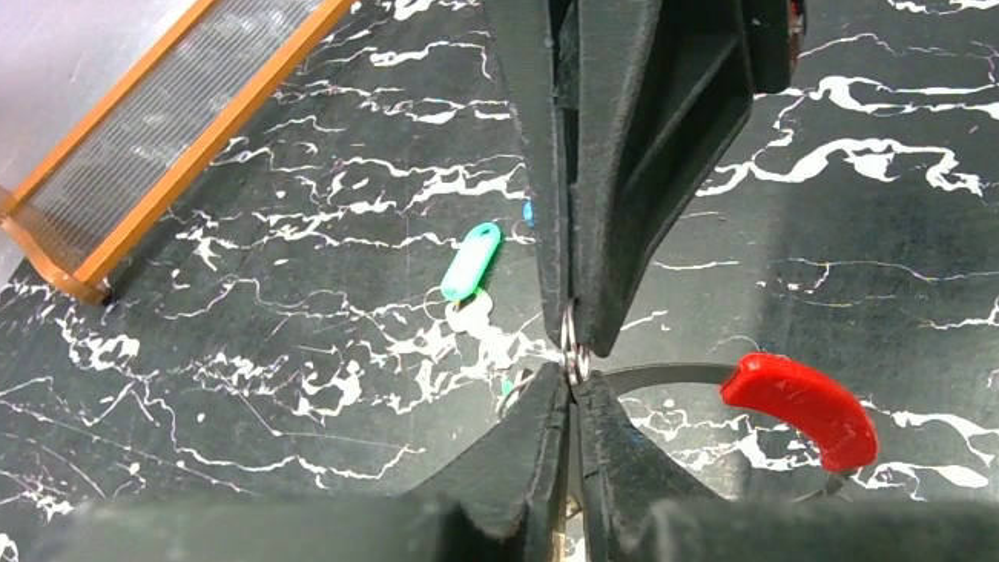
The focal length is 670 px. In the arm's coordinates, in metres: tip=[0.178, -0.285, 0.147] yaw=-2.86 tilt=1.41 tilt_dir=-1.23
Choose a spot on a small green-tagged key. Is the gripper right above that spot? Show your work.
Small green-tagged key: at (471, 261)
Where the gripper would land: (693, 506)
Gap right in the picture ≈ -0.104 m
Gap up in the picture ≈ 0.132 m
Picture right, in the arm's axes = (cos(yaw), sin(yaw)) = (cos(-2.86), sin(-2.86)) = (-0.961, -0.278)
Picture up, in the arm's axes = (-sin(yaw), cos(yaw)) = (0.278, -0.961)
Move = gap right * picture right + gap up * picture up = -0.104 * (-0.961, -0.278) + 0.132 * (0.278, -0.961) = (0.137, -0.098) m
New position = tip + move = (0.178, -0.285) + (0.137, -0.098) = (0.315, -0.383) m
Length of the move = sqrt(0.137^2 + (-0.098)^2) = 0.168 m
Lined up (within 0.02 m)? 0.168 >= 0.02, so no
